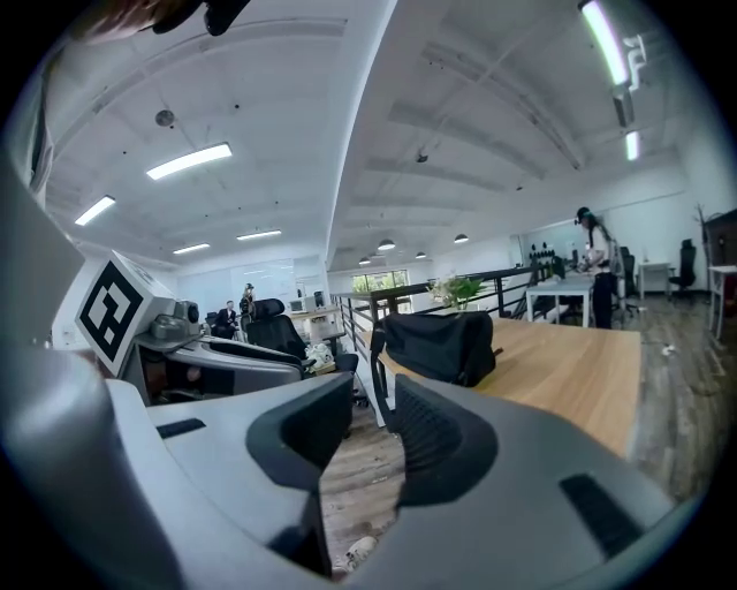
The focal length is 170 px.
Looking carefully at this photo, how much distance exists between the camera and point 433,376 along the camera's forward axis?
0.442 metres

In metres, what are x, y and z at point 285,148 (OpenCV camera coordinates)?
(-1.520, -2.536, 2.391)

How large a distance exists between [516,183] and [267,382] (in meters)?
6.797

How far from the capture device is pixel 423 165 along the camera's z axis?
341.5 cm

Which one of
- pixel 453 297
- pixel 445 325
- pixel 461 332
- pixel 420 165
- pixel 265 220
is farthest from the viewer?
pixel 265 220

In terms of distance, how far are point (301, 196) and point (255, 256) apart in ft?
7.932

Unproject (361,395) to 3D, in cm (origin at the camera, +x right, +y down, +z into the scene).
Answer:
(-8.6, 95.0, 142.7)

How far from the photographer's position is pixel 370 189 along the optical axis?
4.231 meters

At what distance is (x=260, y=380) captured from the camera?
11.3 centimetres

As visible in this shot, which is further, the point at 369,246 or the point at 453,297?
the point at 369,246

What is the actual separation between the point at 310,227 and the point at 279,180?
2.136 meters

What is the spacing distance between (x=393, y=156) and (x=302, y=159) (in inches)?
72.20

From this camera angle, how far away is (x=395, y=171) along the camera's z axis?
3.576 m

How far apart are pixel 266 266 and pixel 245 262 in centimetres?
70.7

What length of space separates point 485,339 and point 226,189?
5.046m

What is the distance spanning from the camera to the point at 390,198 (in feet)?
15.734

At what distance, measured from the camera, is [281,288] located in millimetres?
5042

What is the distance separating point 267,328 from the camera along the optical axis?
1.359 m

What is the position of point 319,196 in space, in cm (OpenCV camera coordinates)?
(-136.9, -253.1, 424.4)

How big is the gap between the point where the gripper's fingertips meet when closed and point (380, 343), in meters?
0.655

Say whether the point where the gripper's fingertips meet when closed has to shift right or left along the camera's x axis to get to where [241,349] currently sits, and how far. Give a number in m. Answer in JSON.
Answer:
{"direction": "left", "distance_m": 0.120}

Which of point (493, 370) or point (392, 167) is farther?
point (392, 167)

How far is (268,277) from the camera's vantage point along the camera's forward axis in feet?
16.264

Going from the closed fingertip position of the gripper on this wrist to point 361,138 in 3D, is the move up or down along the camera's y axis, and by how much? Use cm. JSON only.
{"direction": "up", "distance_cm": 116.1}

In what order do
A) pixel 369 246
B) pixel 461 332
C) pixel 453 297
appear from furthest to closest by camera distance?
pixel 369 246, pixel 453 297, pixel 461 332

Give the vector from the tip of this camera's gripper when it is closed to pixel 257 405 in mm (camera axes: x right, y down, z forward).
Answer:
(-33, -13, -58)

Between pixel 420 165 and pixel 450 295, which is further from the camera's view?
pixel 420 165
